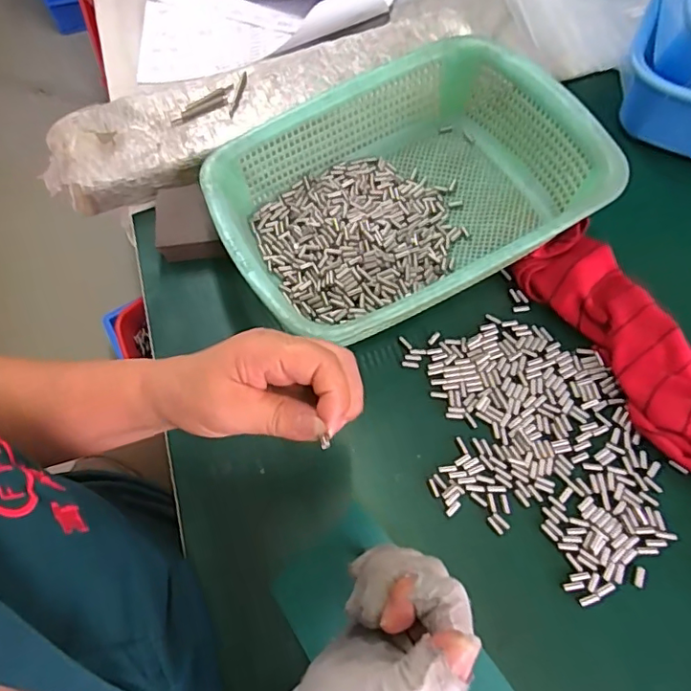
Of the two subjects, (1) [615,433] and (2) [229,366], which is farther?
(1) [615,433]

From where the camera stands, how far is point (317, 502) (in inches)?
15.74

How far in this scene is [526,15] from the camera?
2.132 ft

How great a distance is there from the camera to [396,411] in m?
0.432

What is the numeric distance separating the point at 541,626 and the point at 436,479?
11.3 cm

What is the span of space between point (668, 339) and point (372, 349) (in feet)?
0.707

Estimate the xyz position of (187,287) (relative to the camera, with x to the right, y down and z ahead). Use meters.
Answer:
(-0.149, -0.053, 0.480)

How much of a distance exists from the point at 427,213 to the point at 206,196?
203 millimetres

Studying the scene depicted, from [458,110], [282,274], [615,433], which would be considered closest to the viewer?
[615,433]

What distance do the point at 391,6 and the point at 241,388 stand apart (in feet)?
1.859

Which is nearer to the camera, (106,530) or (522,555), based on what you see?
(106,530)

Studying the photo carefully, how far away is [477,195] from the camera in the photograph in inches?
20.45

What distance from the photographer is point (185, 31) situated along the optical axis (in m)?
0.644

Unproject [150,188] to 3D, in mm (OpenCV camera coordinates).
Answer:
(-192, -152, 504)

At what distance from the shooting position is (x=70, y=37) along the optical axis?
1.695 meters

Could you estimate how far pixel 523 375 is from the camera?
44.6cm

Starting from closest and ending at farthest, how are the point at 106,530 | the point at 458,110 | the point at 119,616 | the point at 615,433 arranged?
the point at 119,616, the point at 106,530, the point at 615,433, the point at 458,110

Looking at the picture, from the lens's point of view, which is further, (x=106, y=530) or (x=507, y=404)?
(x=507, y=404)

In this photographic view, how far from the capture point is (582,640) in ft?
1.175

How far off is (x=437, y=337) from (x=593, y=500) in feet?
0.540

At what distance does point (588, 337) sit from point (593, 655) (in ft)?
0.754

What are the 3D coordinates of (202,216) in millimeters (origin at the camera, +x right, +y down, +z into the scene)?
(-134, -118, 482)

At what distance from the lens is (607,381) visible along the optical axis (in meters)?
0.444
